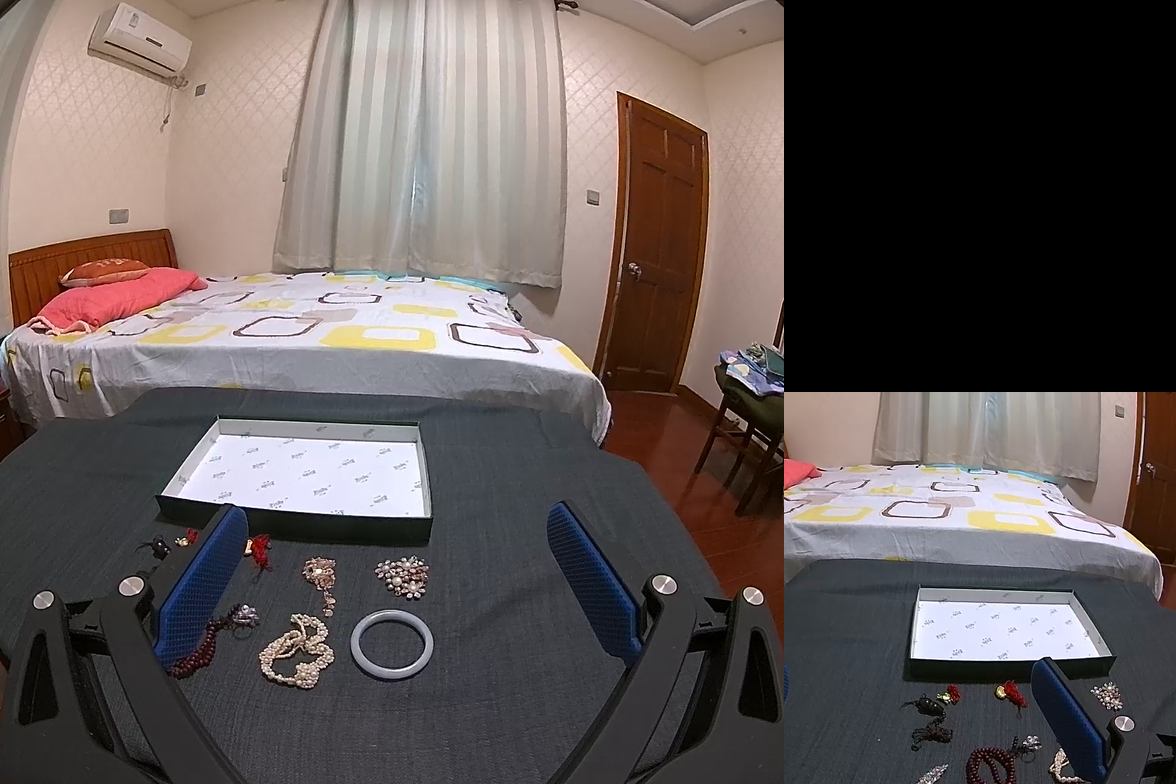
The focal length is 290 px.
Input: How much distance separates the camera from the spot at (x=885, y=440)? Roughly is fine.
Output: approximately 185 cm
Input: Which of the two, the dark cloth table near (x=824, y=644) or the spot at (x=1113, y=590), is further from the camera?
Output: the spot at (x=1113, y=590)
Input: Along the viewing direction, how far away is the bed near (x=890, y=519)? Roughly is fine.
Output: approximately 82 cm
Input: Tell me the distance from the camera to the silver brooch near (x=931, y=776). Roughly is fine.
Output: approximately 27 cm
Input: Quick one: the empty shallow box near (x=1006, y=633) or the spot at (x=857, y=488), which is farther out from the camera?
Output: the spot at (x=857, y=488)
